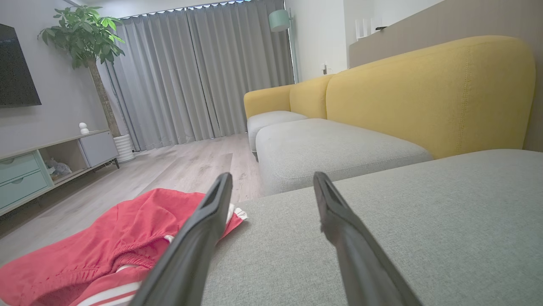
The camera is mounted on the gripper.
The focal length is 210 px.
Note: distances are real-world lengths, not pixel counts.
What's the straight distance from pixel (246, 158) over to pixel (162, 30)?
2.64m
What is the depth value of pixel (160, 115)?
3.43m
How far from the camera would you say pixel (46, 82) is?
2.06m
If I'm looking through this camera, how far away is pixel (162, 30)?
3.12m
Give me the range from the camera to pixel (246, 158).
2.12m
